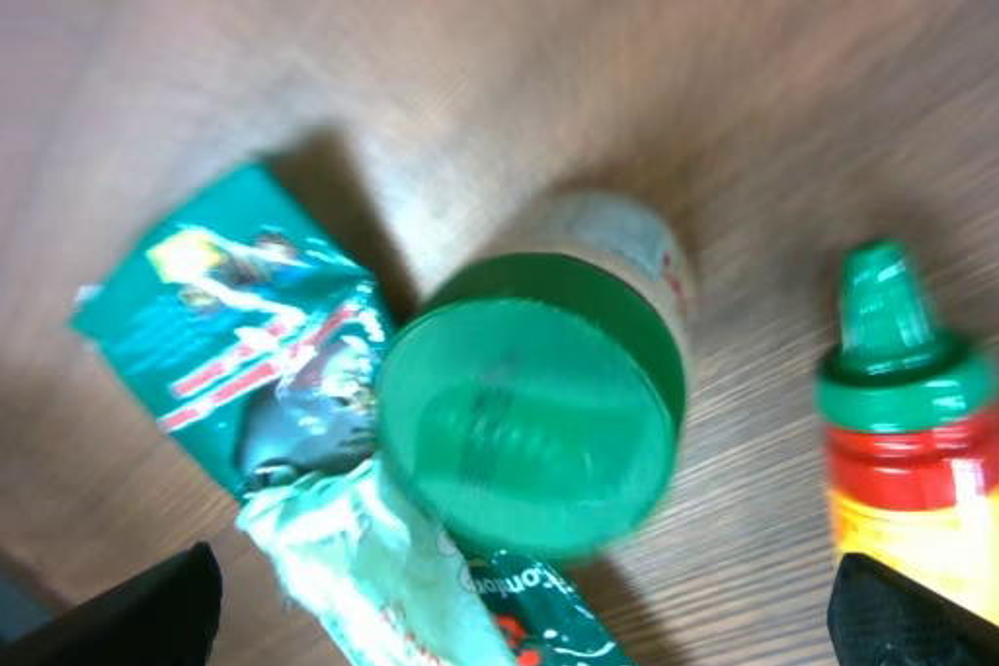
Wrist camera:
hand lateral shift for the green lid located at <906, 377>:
9.2 cm to the right
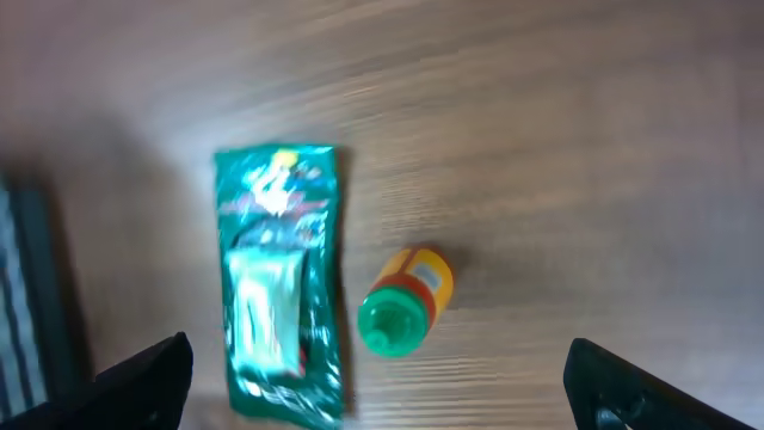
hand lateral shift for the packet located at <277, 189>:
10.0 cm to the left
